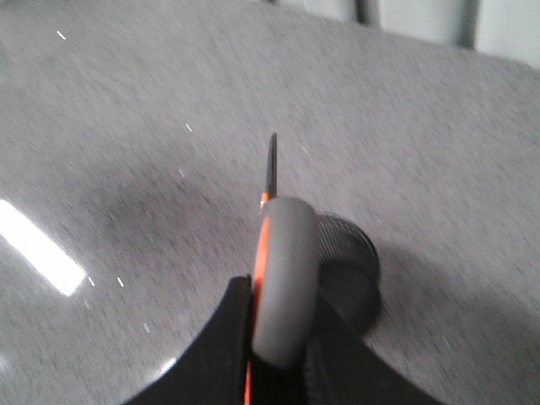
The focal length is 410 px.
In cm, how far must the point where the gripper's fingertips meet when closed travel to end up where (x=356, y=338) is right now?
4.0

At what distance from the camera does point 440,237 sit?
0.38m

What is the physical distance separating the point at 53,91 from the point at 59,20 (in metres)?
0.20

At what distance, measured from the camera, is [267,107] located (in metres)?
0.51

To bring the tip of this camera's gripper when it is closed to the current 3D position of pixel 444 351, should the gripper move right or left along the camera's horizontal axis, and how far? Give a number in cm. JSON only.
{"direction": "right", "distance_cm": 13.6}

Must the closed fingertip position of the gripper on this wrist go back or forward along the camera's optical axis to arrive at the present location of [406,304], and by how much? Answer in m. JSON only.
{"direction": "forward", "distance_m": 0.240}

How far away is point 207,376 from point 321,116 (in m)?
0.44

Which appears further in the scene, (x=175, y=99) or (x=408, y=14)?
(x=175, y=99)

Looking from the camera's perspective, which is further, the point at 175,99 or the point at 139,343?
the point at 175,99

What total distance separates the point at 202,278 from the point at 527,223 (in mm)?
305

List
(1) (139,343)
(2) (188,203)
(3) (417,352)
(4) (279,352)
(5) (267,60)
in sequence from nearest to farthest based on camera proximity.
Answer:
(4) (279,352)
(3) (417,352)
(1) (139,343)
(2) (188,203)
(5) (267,60)

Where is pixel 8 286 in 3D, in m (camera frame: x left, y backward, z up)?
(0.306, -0.480, -0.107)

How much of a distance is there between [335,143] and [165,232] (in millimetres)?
212

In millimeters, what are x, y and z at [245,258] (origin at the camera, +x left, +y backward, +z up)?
(28, -418, -66)

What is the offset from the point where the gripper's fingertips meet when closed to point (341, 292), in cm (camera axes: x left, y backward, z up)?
(-5.1, -19.7, -4.3)

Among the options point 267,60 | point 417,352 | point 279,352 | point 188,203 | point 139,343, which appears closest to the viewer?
point 279,352

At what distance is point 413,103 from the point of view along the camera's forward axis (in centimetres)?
45.6

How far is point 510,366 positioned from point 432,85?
290 mm

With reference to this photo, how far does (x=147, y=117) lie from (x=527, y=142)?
446mm

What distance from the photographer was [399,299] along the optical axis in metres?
0.36

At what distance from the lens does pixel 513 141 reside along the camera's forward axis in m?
0.40

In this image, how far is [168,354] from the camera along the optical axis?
39.0cm

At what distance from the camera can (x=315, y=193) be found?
433mm

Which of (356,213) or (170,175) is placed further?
(170,175)

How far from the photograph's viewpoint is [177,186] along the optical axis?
0.49 m

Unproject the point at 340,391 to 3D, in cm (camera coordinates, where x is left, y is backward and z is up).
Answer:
(-1.0, -6.3, -3.0)

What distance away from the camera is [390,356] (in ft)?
1.12
